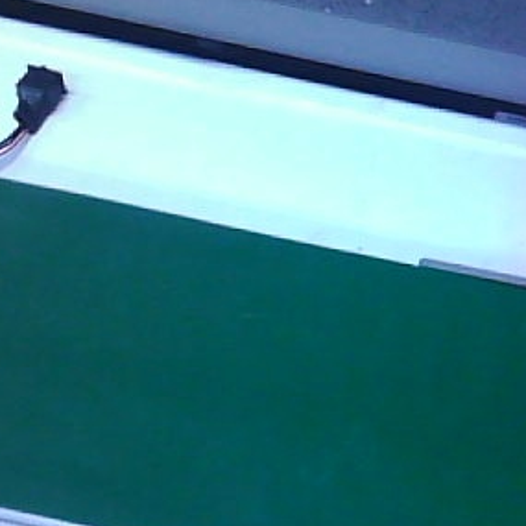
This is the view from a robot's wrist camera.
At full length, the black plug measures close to 3.6 cm.
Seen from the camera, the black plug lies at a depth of 51.5 cm.
